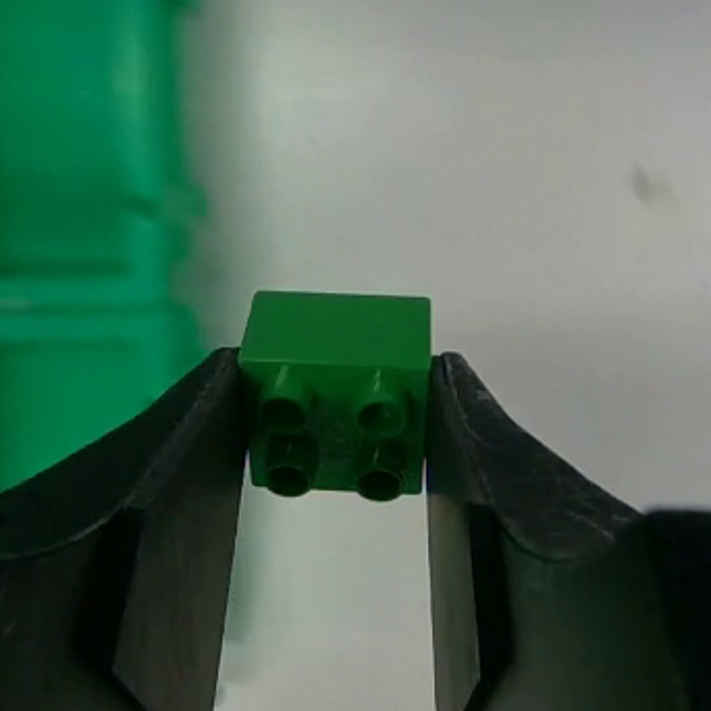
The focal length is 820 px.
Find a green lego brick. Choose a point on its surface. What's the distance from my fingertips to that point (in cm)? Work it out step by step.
Where the fingertips would meet: pixel (330, 371), depth ≈ 14.9 cm
Green lego brick: pixel (333, 364), depth ≈ 13.0 cm
Forward = object depth - fingertip depth = 13.0 - 14.9 = -1.9 cm
Right of the fingertips ≈ 0.1 cm
Down from the fingertips ≈ -0.3 cm
Distance = √(forward² + right² + down²) = √((-1.9)² + 0.1² + (-0.3)²) = 1.9 cm
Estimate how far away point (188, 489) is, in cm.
9.9
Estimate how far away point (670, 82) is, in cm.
34.5
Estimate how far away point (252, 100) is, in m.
0.359
